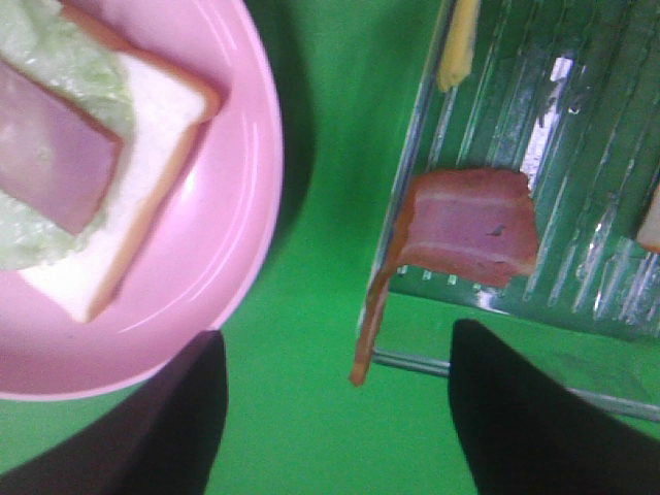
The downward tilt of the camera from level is 71 deg.
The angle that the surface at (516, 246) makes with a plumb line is 83 deg.
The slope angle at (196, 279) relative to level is 34 deg.
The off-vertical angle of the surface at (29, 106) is 81 deg.
